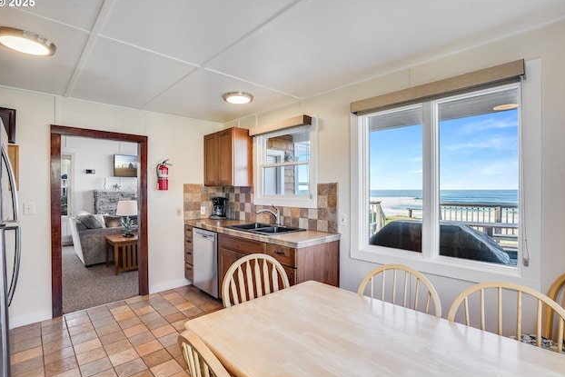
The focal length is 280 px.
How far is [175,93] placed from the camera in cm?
290

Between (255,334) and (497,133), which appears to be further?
(497,133)

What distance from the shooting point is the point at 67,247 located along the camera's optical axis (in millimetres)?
6357

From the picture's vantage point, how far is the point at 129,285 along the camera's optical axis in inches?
153

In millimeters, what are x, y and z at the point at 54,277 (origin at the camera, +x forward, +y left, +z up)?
(2918, 2332, -909)

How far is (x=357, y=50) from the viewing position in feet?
6.60

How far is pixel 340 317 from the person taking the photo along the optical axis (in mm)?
1314

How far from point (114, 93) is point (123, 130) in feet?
2.07

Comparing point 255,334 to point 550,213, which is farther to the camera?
point 550,213

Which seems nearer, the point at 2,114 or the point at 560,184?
the point at 560,184

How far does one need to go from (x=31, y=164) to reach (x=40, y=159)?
0.09m

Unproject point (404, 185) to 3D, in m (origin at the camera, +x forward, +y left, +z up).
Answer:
(2.42, -1.04, 0.02)

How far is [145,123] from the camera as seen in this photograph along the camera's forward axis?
3586 millimetres

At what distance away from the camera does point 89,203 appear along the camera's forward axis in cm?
695

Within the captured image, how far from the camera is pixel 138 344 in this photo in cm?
241

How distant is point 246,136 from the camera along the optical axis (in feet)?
12.0

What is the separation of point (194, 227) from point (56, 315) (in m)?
1.61

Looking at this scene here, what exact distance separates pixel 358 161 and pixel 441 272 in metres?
1.12

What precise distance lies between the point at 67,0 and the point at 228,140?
219 cm

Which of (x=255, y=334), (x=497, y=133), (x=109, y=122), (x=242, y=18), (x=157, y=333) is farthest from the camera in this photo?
(x=109, y=122)

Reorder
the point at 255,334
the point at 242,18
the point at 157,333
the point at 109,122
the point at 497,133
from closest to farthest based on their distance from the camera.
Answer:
the point at 255,334 < the point at 242,18 < the point at 497,133 < the point at 157,333 < the point at 109,122

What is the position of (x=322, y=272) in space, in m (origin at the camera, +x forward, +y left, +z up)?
(2.56, -0.36, -0.76)

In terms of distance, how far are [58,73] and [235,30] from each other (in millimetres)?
1696
